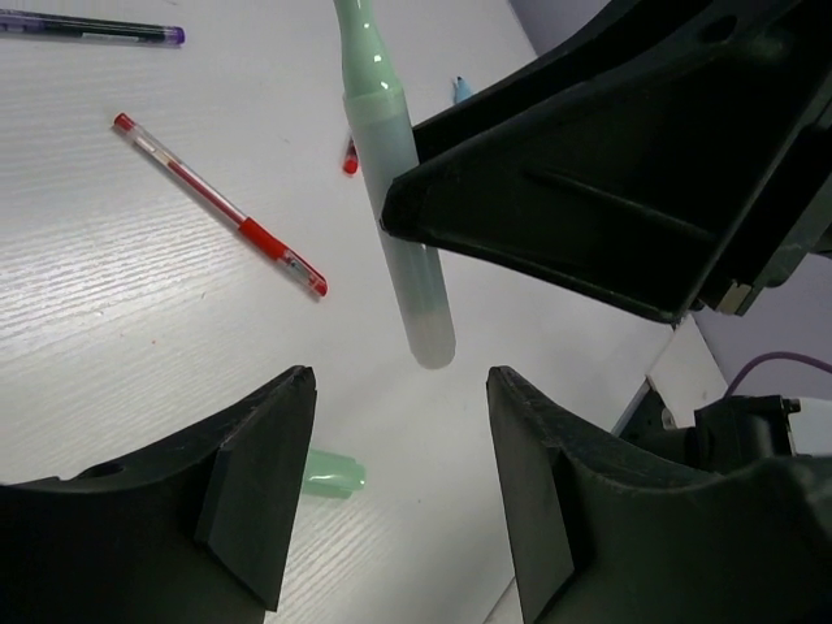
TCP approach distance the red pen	6 inches
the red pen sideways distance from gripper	4 inches to the left
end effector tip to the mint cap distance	6 inches
